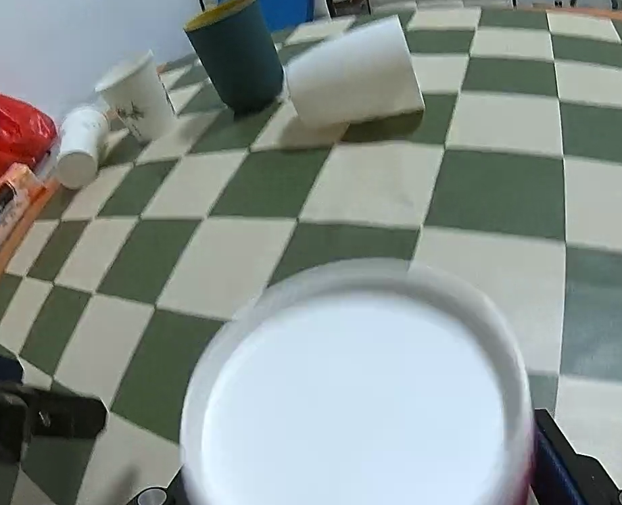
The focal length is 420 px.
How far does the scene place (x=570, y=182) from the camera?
0.818 ft

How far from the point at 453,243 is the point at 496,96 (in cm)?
18.5

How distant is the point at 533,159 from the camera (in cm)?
27.5

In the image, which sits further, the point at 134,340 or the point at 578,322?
the point at 134,340

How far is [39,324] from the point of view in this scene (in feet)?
1.221

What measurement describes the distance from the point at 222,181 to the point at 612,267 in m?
0.325

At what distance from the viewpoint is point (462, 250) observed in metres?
0.244

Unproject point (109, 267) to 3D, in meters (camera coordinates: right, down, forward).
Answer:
(-0.198, 0.009, 0.371)

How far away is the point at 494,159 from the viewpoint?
287 millimetres

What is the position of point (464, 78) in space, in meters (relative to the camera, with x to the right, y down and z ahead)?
(0.146, -0.180, 0.373)

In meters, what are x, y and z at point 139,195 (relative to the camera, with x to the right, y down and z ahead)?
(-0.190, -0.066, 0.429)

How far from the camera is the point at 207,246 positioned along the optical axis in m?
0.329

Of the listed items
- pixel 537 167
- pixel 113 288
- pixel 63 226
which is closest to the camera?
pixel 537 167

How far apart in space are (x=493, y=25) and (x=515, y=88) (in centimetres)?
17.9

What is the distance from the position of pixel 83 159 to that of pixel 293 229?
38.3 cm

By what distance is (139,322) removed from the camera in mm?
306

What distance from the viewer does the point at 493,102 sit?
0.335 meters

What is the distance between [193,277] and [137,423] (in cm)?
11.7

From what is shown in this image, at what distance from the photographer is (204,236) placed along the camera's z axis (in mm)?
338

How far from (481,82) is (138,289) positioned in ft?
1.206

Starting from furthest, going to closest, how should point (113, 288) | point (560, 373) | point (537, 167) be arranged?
1. point (113, 288)
2. point (537, 167)
3. point (560, 373)

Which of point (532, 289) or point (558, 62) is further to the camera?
point (558, 62)

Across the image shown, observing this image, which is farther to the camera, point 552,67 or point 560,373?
point 552,67
